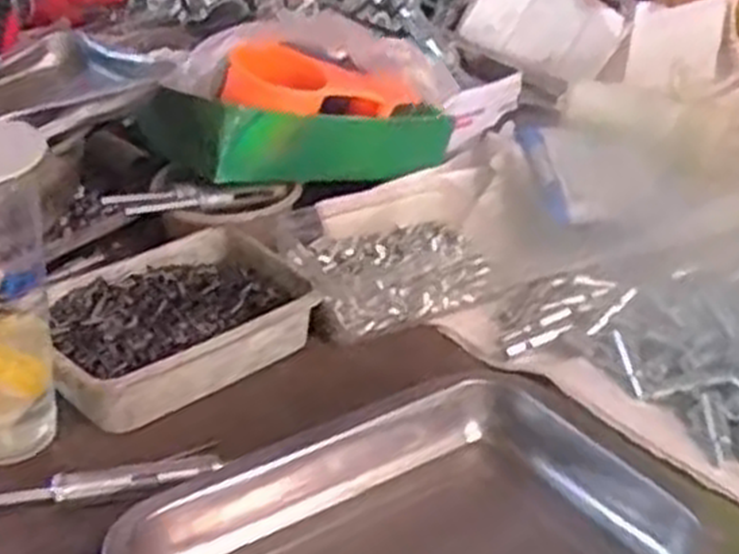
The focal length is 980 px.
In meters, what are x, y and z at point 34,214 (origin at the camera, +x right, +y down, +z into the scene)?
(-0.232, -0.043, 0.677)

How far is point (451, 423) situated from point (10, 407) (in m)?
0.249

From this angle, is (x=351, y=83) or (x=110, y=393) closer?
(x=110, y=393)

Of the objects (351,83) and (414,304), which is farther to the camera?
(351,83)

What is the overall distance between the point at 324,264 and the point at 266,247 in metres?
0.044

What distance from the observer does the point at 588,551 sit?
495 mm

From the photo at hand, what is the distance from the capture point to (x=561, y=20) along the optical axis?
1013 mm

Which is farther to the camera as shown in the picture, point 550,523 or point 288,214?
point 288,214

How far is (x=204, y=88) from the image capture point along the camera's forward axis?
29.07 inches

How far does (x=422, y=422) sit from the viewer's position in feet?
1.808

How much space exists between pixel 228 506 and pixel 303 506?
1.61 inches

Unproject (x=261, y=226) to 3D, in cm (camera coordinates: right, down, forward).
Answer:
(-8.0, -3.7, 72.0)

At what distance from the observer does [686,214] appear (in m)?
0.688

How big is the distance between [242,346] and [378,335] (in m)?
0.102

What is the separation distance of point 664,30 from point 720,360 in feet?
1.844

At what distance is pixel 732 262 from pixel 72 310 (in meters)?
0.431

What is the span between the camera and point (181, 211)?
726 mm

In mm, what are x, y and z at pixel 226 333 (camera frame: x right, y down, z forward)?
(-87, 34, 595)

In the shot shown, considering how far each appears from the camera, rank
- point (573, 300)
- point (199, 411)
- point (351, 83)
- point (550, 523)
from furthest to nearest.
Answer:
point (351, 83) > point (573, 300) > point (199, 411) > point (550, 523)

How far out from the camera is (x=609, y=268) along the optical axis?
688 mm

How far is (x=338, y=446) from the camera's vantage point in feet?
1.736

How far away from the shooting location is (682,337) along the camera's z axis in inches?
24.32

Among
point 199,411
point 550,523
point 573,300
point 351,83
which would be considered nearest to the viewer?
point 550,523
